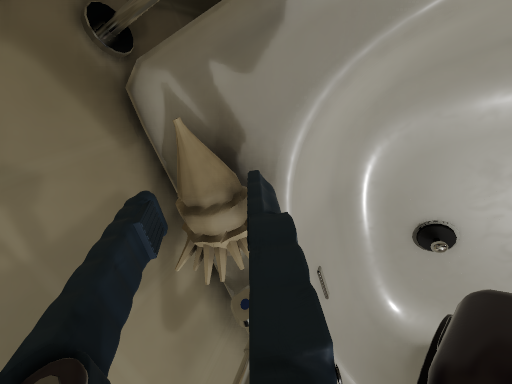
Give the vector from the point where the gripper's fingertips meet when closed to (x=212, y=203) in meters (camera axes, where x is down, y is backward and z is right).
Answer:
(0.010, -0.002, -0.032)

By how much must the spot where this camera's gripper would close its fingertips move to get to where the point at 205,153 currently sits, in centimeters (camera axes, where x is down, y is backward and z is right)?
(-3.2, -0.4, -3.9)

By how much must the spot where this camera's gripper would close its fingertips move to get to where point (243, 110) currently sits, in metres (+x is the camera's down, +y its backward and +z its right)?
(-0.073, -0.017, -0.007)

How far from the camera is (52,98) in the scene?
0.646 feet

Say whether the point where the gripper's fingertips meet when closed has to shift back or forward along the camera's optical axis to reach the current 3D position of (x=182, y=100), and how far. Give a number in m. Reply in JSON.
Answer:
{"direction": "forward", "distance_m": 0.033}

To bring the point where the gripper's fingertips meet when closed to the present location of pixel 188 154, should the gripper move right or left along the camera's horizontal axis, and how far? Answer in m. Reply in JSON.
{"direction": "left", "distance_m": 0.052}

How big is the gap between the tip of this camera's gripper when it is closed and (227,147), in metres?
0.07

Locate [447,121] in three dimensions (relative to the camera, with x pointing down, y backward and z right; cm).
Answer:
(-8.1, -26.5, 21.9)

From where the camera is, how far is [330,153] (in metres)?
0.29

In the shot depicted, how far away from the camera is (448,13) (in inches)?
5.59

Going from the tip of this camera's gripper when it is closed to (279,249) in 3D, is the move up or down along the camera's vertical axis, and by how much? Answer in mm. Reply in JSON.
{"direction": "down", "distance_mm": 24}

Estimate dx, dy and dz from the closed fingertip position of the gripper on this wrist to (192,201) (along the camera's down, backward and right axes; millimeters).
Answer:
(9, -6, -50)

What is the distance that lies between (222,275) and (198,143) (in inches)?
4.53

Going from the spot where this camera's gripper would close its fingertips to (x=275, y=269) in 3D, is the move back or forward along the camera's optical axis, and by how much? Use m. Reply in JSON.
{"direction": "back", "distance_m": 0.110}

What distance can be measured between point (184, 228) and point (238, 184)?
0.07 m

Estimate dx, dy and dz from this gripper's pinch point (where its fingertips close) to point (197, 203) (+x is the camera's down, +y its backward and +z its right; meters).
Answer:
(0.011, -0.004, -0.045)

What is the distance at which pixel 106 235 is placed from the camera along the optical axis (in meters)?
0.14

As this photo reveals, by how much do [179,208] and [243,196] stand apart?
61 millimetres

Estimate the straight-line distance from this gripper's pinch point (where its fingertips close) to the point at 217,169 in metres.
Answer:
0.03

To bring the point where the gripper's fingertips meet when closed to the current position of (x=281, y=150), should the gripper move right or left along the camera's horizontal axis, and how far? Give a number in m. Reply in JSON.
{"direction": "right", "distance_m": 0.028}
